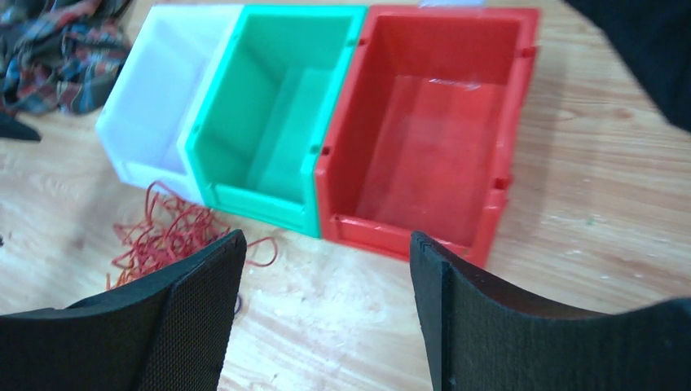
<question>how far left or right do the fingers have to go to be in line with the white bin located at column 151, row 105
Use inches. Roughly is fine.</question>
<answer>left 8 inches</answer>
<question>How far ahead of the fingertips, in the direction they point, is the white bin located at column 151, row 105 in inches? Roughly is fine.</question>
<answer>~9 inches</answer>
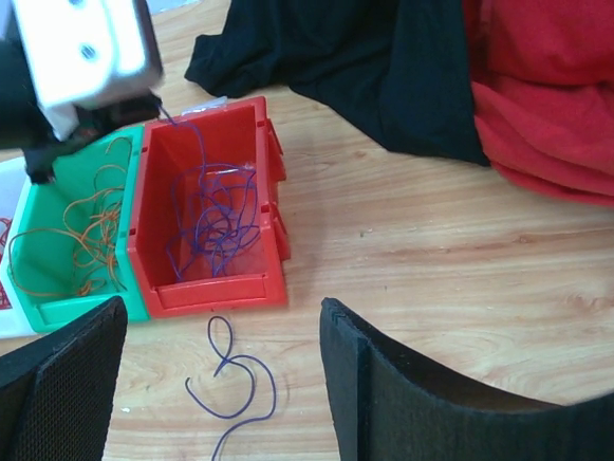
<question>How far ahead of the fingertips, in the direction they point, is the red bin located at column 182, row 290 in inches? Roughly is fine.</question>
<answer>~5 inches</answer>
